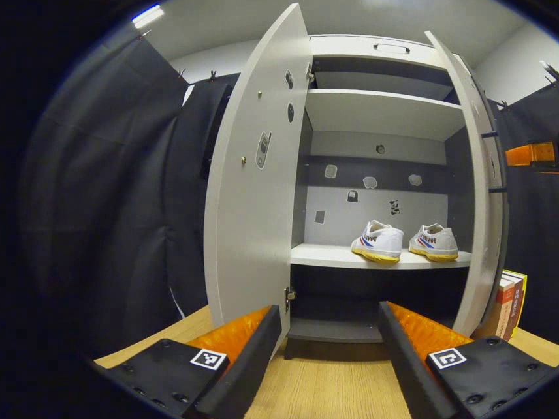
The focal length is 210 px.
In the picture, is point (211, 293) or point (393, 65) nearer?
point (211, 293)

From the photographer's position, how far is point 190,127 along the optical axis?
1.035m

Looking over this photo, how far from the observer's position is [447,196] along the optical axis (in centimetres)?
55.1

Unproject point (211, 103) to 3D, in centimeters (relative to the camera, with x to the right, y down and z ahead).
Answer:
(-45.2, -70.8, 107.1)

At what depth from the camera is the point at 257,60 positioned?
0.620 feet

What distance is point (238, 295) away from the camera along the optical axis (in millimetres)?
198

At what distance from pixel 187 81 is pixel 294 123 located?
4.349ft

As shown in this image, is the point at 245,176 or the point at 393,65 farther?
the point at 393,65

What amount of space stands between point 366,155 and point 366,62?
0.361 metres

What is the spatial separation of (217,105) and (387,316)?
4.256ft

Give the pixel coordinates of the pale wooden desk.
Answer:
(330, 391)

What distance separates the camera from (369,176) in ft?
2.089

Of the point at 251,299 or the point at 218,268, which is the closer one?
the point at 218,268

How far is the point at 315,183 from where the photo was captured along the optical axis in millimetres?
688

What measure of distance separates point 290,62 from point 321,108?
0.267 m

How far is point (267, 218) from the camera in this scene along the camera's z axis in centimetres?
28.6

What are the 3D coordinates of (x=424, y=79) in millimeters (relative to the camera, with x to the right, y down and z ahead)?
(424, -490, 421)

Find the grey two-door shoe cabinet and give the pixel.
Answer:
(379,46)

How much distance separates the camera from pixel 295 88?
349 mm
